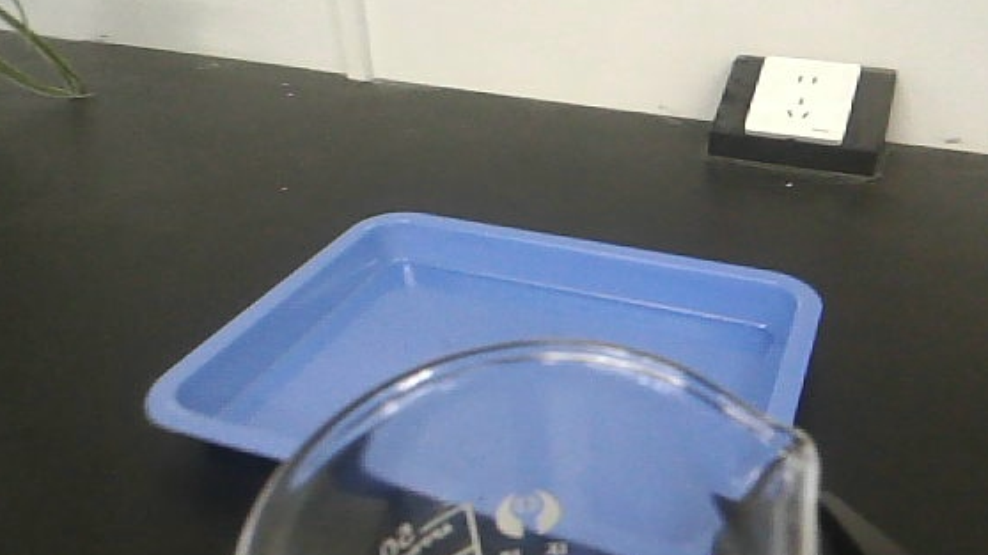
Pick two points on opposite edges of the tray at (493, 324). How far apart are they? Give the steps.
Real size ≈ 36.8 cm
Edges: (200, 346), (819, 300)
Size in pixels = √((819 - 200)² + (346 - 300)²) = 621 px
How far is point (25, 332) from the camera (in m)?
0.579
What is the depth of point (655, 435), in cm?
11.8
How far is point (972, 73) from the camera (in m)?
0.775
